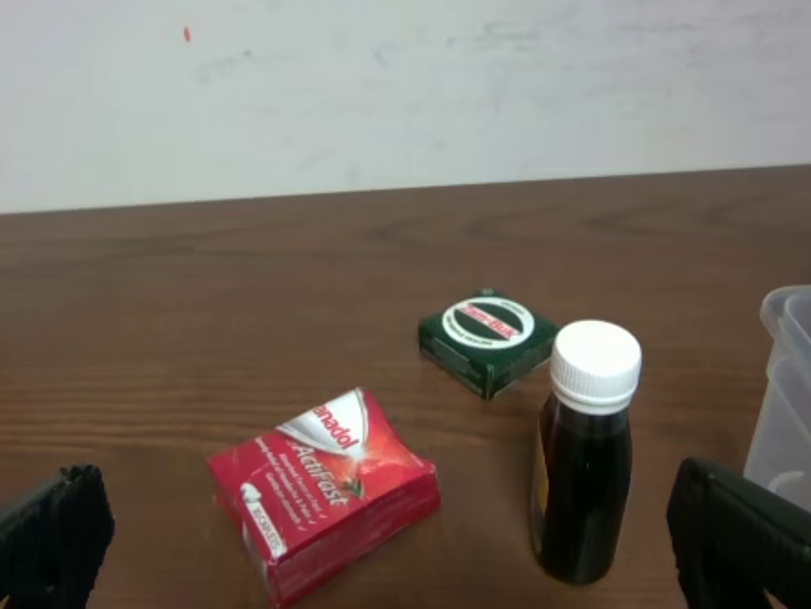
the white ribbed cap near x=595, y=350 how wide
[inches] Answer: The white ribbed cap near x=595, y=350: about 1.1 in.
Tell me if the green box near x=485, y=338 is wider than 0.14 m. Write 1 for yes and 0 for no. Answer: 0
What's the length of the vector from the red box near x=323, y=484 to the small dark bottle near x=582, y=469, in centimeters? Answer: 11.1 cm or so.
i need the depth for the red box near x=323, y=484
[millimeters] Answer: 262 mm, roughly.
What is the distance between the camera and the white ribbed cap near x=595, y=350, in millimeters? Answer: Close to 207 mm.
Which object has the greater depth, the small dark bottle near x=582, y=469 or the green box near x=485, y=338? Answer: the green box
